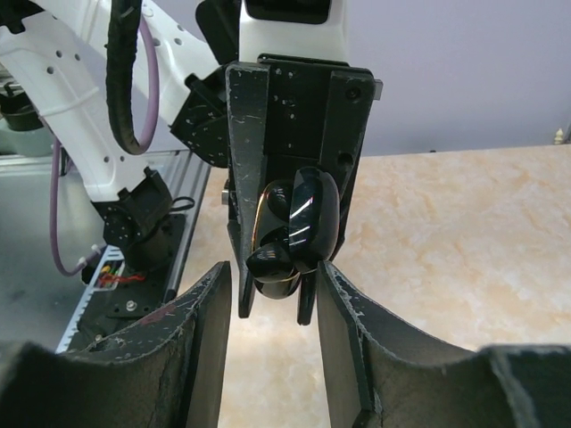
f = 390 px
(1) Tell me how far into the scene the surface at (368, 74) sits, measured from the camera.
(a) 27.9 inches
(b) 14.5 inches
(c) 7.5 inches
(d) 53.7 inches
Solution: (c)
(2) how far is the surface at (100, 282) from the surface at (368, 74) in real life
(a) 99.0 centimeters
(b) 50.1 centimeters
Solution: (b)
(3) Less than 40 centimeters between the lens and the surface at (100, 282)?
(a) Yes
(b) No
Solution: (b)
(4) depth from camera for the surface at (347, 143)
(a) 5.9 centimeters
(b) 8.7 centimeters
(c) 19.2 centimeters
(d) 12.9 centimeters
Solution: (c)
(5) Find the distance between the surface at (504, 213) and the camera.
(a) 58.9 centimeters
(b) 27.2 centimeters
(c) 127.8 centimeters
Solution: (a)
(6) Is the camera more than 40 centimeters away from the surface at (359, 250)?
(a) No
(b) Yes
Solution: (b)
